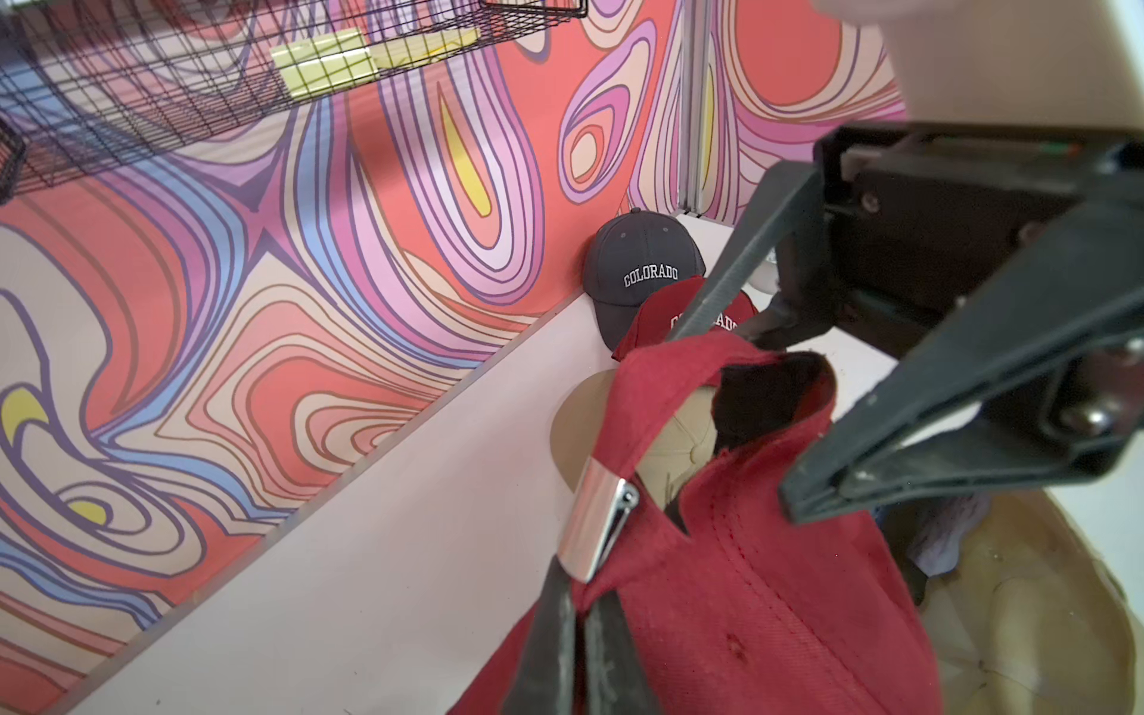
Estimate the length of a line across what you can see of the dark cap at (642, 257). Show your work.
Real size ≈ 16.9 cm
Opposite edges: (593, 300), (682, 225)
Apparent size = √((682 - 593)² + (300 - 225)²) = 116 px
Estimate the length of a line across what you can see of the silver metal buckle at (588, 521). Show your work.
Real size ≈ 1.1 cm
Opposite edges: (571, 511), (616, 537)
Apparent size = √((616 - 571)² + (537 - 511)²) = 52 px
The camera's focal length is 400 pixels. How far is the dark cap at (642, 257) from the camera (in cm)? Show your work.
Depth = focal length × real size / apparent size = 400 × 16.9 / 116 = 58.3 cm
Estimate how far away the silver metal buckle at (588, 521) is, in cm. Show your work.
Depth = focal length × real size / apparent size = 400 × 1.1 / 52 = 8.5 cm
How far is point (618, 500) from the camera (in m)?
0.085
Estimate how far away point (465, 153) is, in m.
0.495
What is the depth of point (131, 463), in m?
0.370
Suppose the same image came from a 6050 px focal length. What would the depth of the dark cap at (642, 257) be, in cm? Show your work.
Depth = focal length × real size / apparent size = 6050 × 16.9 / 116 = 881.4 cm
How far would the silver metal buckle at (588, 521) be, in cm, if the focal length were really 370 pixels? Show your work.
Depth = focal length × real size / apparent size = 370 × 1.1 / 52 = 7.8 cm
